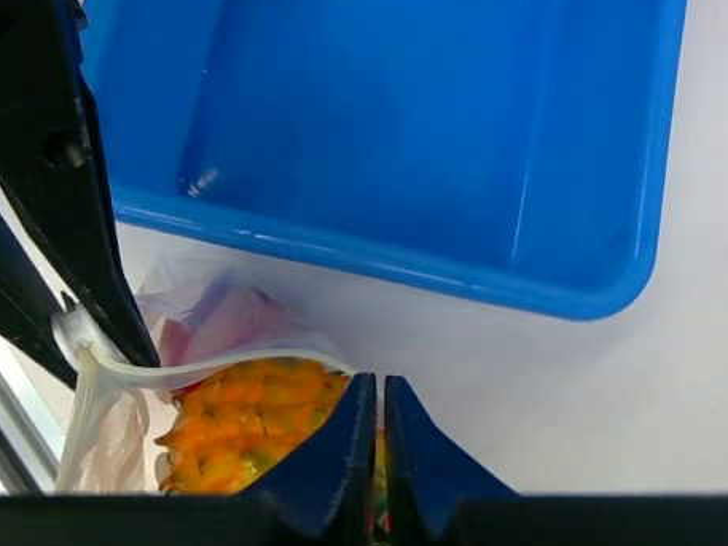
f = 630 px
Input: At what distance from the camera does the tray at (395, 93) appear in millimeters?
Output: 450
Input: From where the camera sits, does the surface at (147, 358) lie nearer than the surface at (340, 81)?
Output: Yes.
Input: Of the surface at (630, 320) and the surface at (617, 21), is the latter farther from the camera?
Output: No.
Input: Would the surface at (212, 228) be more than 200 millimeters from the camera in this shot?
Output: Yes.
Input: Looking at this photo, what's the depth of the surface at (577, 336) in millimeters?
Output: 450
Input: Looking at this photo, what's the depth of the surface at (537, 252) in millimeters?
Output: 417
